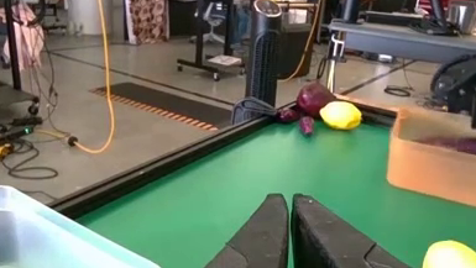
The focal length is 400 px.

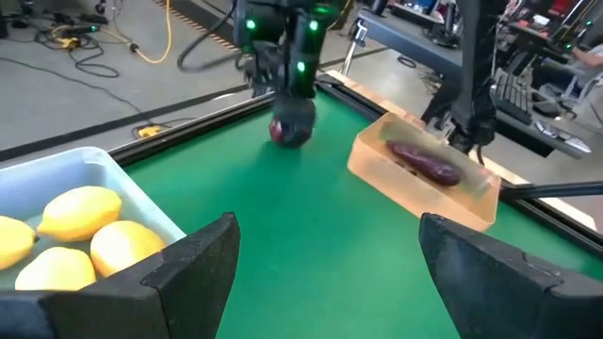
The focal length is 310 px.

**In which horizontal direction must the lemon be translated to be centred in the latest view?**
Right

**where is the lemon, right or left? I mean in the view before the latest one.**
Right

